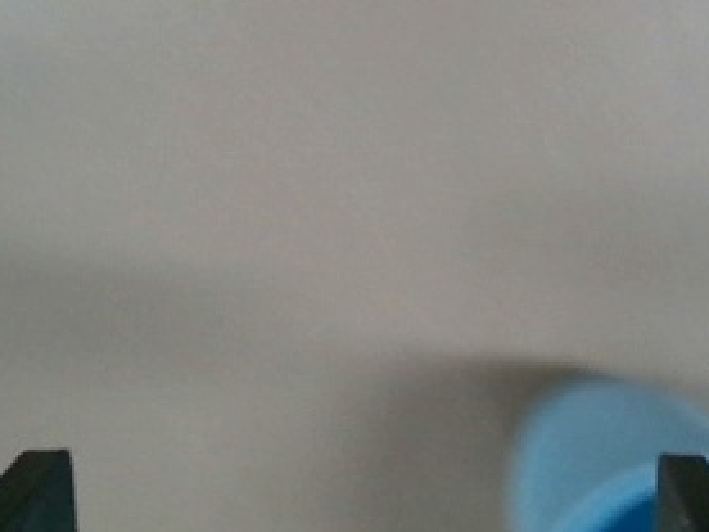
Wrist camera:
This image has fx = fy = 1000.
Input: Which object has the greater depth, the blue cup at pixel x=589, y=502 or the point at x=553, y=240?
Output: the point at x=553, y=240
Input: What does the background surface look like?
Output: Plain, greyish-beige surface
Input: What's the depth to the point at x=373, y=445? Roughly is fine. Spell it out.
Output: thirteen inches
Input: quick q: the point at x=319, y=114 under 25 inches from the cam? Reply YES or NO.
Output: YES
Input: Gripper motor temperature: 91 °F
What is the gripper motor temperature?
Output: 91 °F
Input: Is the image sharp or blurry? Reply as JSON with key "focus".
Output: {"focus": "blurry"}
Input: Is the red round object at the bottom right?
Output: It's at the bottom right, but it's blue.
